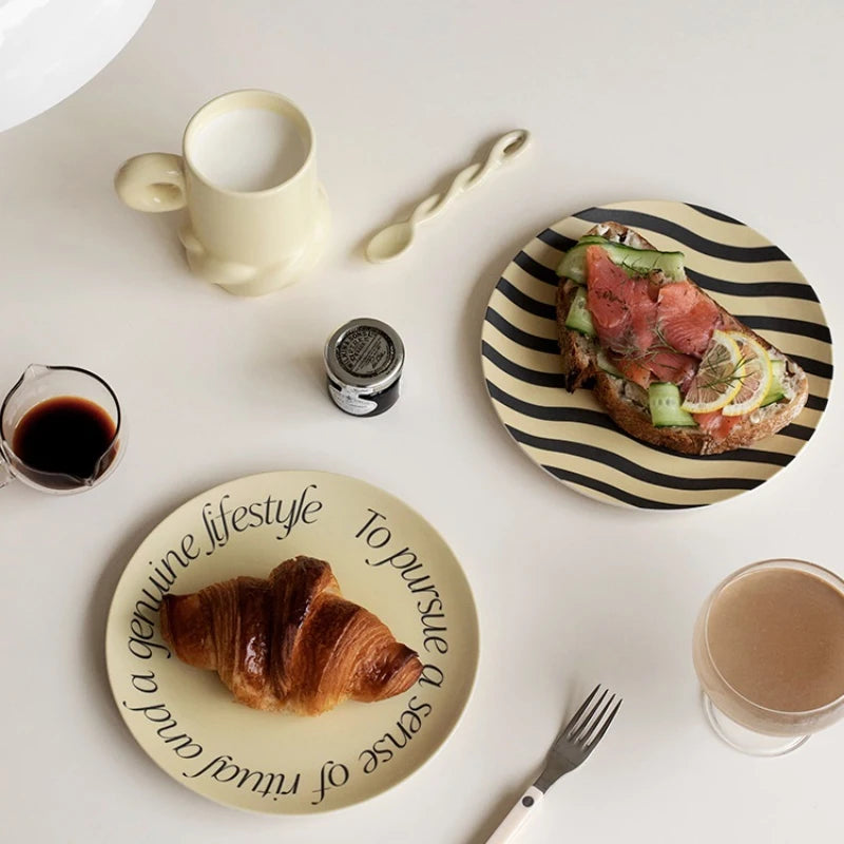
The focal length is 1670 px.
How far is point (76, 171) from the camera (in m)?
1.007
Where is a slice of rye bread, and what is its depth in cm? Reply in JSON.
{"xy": [635, 398], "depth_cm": 95.0}
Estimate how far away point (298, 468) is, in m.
0.947
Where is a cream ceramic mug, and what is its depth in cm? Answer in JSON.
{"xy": [240, 192], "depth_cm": 90.6}
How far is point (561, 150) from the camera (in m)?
1.038
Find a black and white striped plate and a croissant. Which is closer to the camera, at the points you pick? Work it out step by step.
Black and white striped plate: pixel (580, 416), depth ≈ 96.3 cm
Croissant: pixel (289, 639), depth ≈ 86.1 cm
Compare the depths: 86.1 < 96.3
Closer: croissant
